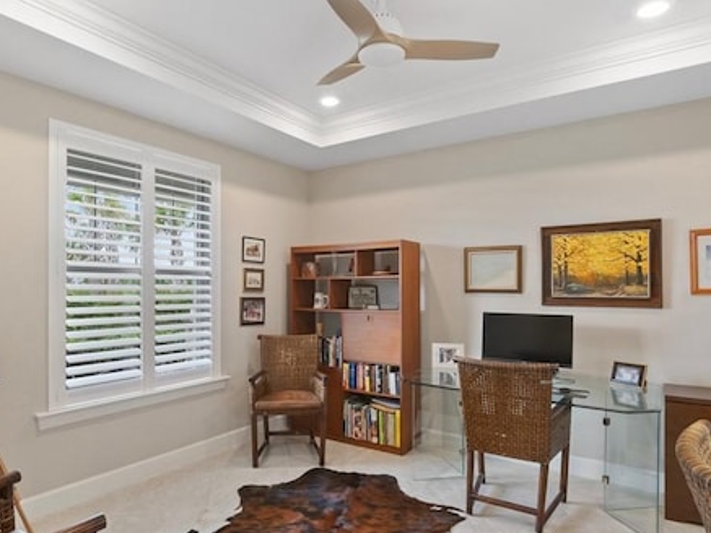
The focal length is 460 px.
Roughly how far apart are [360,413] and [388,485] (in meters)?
0.89

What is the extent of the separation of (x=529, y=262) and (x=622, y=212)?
28.5 inches

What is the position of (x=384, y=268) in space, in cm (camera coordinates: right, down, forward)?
(25, 3, 427)

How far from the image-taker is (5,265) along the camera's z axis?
2.59 meters

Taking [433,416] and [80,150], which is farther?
[433,416]

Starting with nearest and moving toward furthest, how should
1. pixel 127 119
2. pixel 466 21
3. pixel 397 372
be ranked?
pixel 466 21 < pixel 127 119 < pixel 397 372

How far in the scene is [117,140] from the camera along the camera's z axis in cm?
322

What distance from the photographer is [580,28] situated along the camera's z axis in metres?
2.90

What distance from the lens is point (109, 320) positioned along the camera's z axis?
3063 millimetres

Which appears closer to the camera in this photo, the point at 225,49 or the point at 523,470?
the point at 225,49

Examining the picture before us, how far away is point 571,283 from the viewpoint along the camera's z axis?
3.68 meters

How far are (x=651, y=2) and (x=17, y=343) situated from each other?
4.07m

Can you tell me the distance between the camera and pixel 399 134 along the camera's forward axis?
13.1 ft

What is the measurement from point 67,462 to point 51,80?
243 centimetres

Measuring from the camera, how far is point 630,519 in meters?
2.84

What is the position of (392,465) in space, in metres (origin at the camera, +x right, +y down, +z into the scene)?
(0.29, 1.60, 3.61)

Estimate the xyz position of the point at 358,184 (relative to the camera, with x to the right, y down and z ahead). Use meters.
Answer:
(0.02, -0.83, 4.77)

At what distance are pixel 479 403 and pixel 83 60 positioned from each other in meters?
3.07

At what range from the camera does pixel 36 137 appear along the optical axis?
278cm

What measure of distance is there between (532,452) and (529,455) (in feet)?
0.09

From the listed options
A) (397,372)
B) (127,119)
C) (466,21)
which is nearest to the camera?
(466,21)

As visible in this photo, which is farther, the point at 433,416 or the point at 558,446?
the point at 433,416

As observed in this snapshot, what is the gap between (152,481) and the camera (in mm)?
3150
